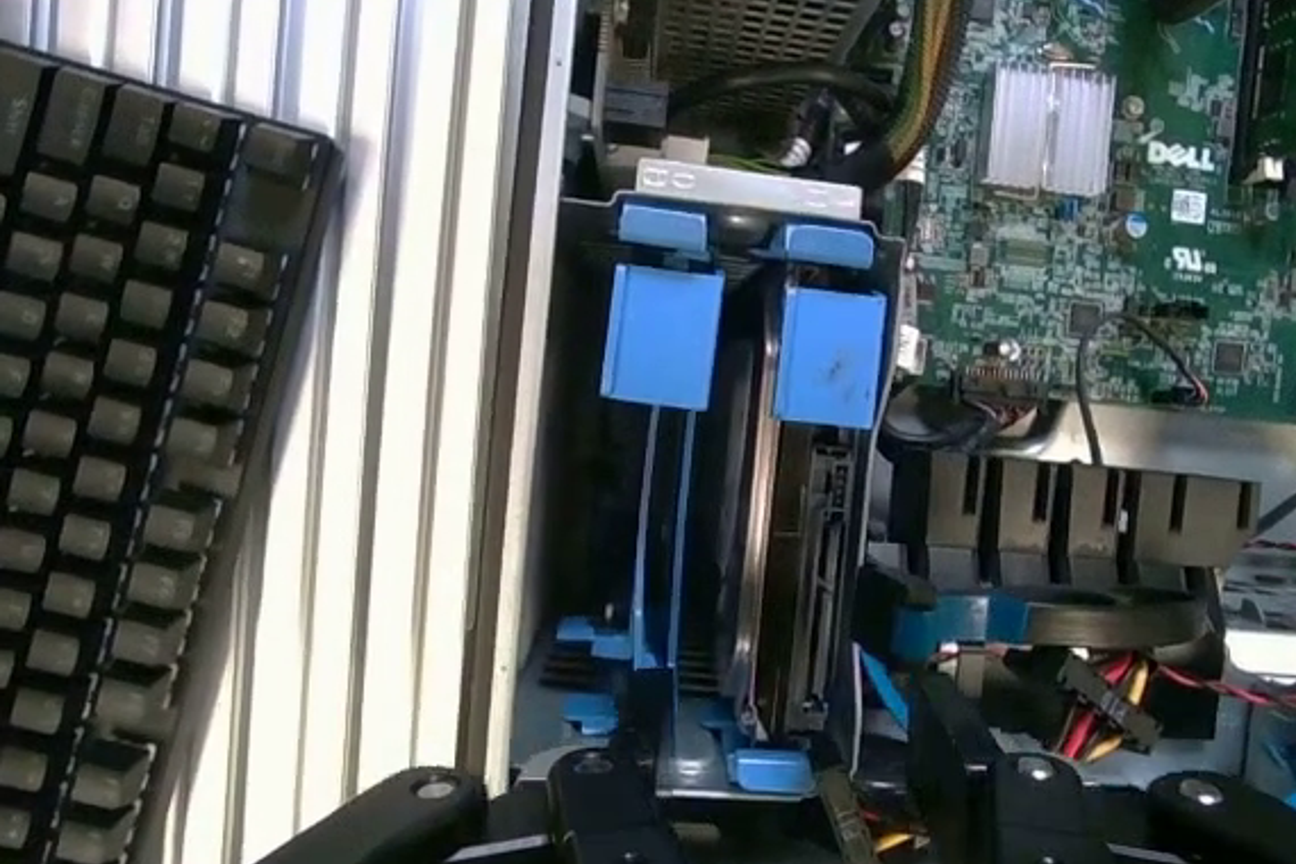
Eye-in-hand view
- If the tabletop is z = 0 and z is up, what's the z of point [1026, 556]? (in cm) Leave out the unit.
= 10.3
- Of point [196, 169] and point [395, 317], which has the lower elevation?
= point [395, 317]
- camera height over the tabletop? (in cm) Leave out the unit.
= 33.9
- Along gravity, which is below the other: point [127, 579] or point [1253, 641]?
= point [127, 579]
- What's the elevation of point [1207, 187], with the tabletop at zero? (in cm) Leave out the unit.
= 2.7
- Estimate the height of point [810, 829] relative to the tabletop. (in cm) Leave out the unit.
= 16.6
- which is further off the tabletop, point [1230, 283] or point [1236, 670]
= point [1236, 670]
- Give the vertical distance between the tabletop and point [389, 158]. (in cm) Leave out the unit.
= 0.0
